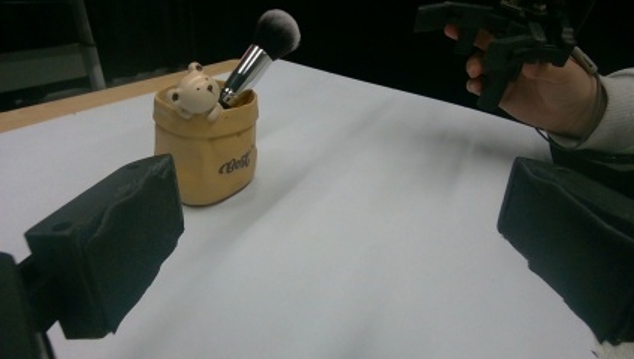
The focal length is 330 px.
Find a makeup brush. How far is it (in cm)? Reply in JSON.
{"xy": [275, 38], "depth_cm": 25.3}
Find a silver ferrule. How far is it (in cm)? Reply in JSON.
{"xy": [256, 60], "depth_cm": 25.7}
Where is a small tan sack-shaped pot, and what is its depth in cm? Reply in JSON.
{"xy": [210, 145], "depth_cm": 23.2}
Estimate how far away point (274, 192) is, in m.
0.288
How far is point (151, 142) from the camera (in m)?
0.331
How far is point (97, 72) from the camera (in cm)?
157.6
